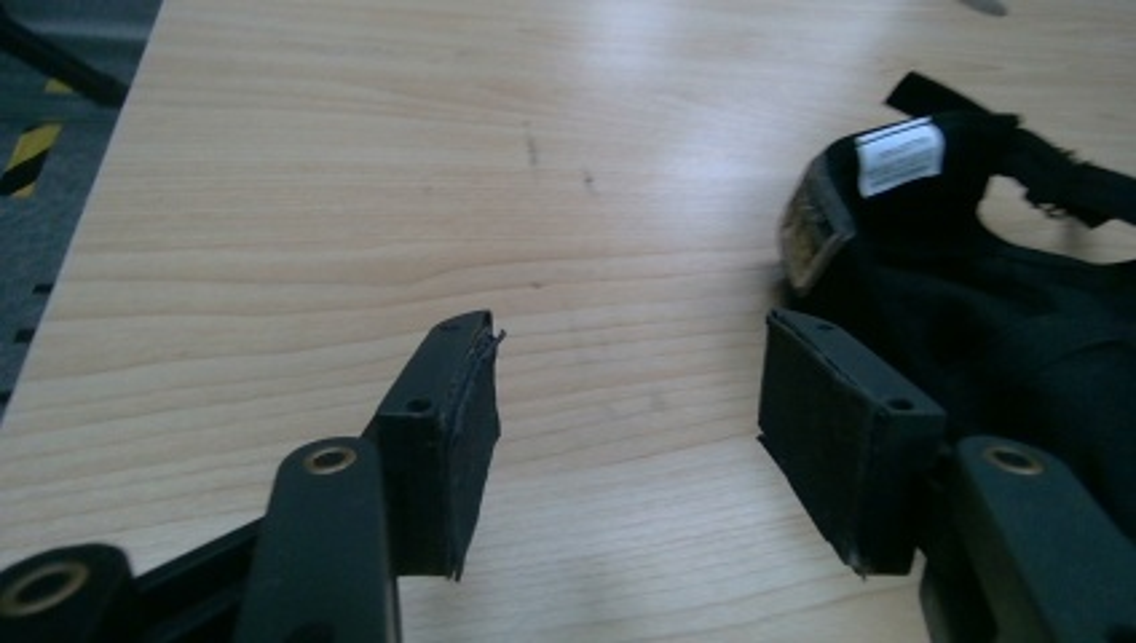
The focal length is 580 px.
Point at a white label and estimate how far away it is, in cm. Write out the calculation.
Pixel: (901, 148)
Edge pixels: (889, 126), (906, 180)
Apparent span = sqrt((906 - 889)^2 + (180 - 126)^2) = 57 px
True span: about 1.8 cm
Depth = focal length * true span / apparent span = 580 * 1.8 / 57 = 18.3 cm
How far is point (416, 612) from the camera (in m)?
0.128
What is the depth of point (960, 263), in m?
0.218
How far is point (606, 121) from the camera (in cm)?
25.6
